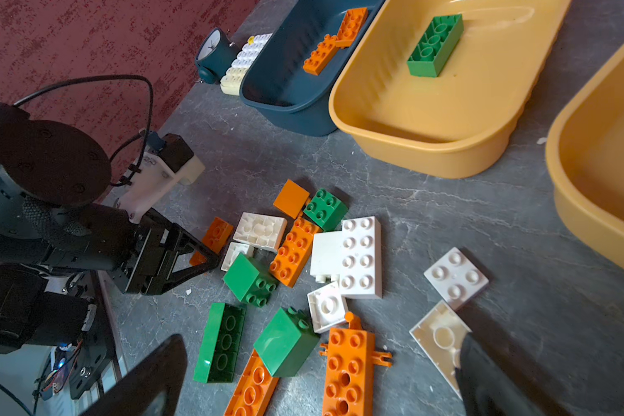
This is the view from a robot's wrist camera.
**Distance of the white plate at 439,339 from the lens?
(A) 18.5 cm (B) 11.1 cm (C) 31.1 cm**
A

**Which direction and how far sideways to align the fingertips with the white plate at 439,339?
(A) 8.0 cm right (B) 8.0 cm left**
A

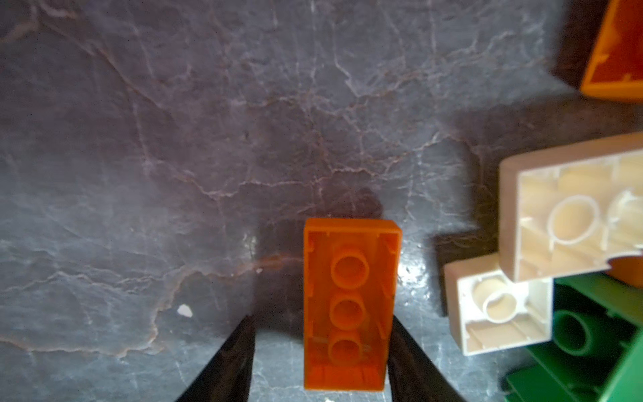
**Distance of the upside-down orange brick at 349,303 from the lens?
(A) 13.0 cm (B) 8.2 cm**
B

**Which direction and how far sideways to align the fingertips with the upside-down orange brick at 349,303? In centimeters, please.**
1.1 cm right

